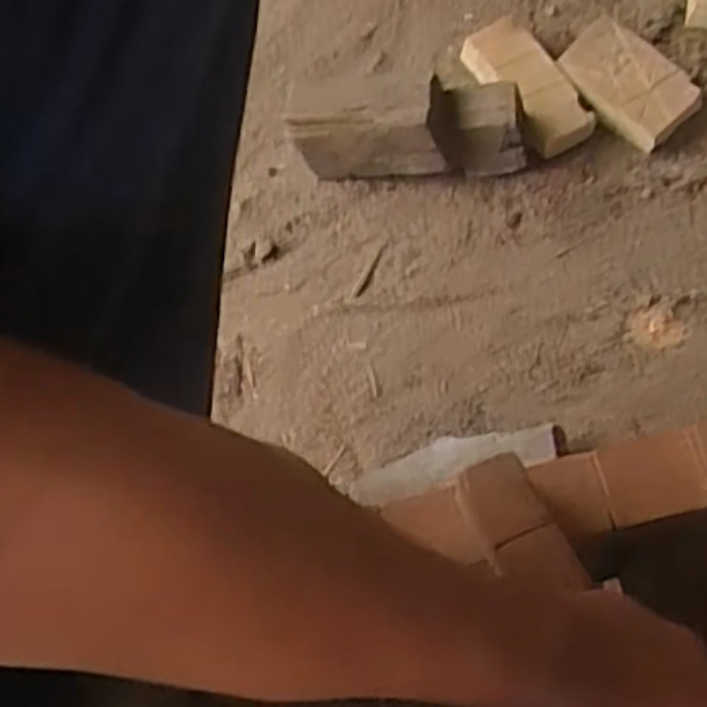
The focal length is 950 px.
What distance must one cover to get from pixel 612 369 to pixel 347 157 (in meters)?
0.21

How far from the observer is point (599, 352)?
0.58m

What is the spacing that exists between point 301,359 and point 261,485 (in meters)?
0.36

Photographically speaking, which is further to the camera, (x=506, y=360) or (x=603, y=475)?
(x=506, y=360)

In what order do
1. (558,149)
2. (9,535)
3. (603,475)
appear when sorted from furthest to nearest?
(558,149) > (603,475) > (9,535)

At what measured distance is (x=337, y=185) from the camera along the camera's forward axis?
64.1 cm

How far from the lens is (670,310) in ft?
1.93

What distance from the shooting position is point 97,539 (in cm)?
20.2

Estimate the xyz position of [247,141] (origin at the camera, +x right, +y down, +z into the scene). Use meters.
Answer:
(-0.072, -0.144, 0.648)

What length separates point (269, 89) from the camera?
67.3 cm

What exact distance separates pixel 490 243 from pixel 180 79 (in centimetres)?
38.6

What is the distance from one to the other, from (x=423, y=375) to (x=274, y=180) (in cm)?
17.4

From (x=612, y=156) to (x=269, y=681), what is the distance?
0.47 meters

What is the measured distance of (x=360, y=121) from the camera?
0.58 m

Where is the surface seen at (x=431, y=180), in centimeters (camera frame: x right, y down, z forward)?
(5.2, -11.6, 63.8)

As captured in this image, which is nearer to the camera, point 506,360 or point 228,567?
point 228,567

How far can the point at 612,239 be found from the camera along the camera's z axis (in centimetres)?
61.4

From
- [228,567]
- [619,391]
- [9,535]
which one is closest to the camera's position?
[9,535]

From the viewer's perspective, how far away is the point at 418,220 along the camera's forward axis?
627 millimetres

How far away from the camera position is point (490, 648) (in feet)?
1.05

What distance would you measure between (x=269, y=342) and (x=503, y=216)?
17.4cm

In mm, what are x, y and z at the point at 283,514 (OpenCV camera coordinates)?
(-18, 42, 245)
